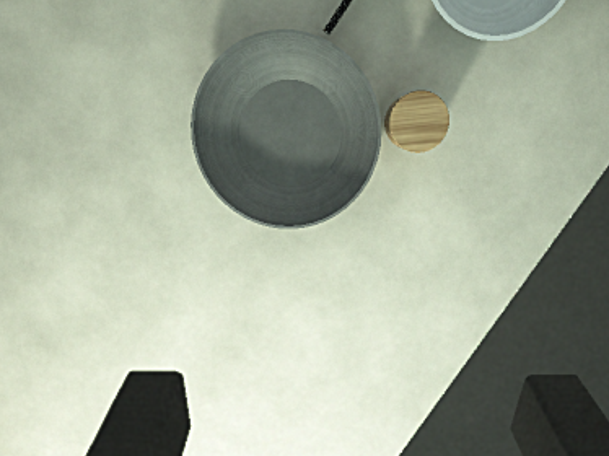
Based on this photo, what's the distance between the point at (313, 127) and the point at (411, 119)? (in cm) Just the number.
7.7
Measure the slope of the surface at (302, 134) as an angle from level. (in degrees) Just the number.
0
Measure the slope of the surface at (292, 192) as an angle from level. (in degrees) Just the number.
33
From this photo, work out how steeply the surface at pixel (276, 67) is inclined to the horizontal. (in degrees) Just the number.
37
